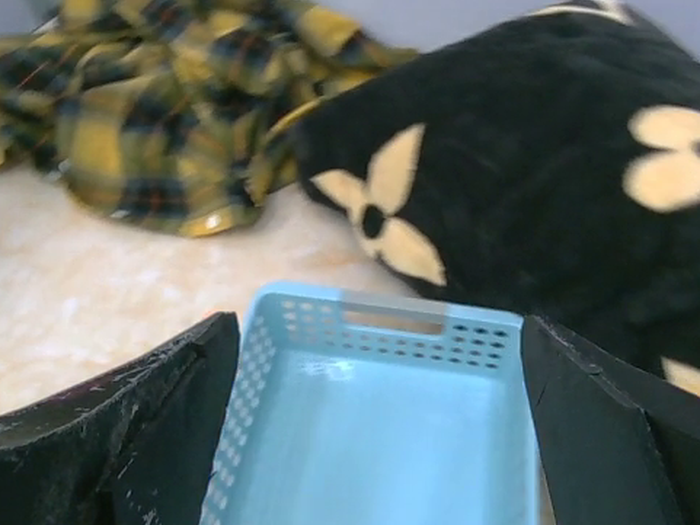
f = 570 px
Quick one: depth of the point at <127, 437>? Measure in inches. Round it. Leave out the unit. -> 3
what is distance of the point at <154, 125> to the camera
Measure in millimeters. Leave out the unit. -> 617
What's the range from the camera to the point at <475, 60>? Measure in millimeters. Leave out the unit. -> 429
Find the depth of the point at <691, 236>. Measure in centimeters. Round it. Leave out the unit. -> 30
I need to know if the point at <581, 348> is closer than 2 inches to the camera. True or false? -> false
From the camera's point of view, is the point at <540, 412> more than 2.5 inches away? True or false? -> true
